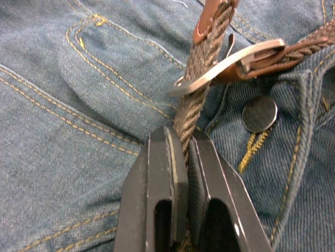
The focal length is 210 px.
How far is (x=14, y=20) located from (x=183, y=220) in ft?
0.69

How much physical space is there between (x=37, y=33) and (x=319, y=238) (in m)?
0.20

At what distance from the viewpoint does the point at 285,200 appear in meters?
0.07

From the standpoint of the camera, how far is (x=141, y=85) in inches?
4.87

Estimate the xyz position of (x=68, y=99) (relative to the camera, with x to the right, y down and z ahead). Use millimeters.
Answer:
(-59, -15, 124)

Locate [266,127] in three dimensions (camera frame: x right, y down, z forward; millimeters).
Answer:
(40, 1, 82)

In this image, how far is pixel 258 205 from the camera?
0.08 m

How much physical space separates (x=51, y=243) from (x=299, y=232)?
95 millimetres

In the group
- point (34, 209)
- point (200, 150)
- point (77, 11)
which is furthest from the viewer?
point (77, 11)

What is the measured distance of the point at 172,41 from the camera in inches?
5.62

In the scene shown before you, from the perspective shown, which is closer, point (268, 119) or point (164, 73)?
point (268, 119)

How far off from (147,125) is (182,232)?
5.9 centimetres

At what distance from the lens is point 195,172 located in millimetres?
66

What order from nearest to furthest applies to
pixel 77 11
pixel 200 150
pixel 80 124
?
pixel 200 150, pixel 80 124, pixel 77 11

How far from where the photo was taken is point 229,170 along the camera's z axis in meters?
0.07

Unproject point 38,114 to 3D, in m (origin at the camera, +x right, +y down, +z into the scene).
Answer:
(-0.076, -0.006, 0.122)

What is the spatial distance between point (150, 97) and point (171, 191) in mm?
70

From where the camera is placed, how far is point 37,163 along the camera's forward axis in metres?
0.11

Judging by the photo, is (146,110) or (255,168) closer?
(255,168)

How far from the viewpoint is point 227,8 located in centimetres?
7.6

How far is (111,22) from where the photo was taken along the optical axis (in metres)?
0.16

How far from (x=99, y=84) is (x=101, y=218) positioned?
7.4cm
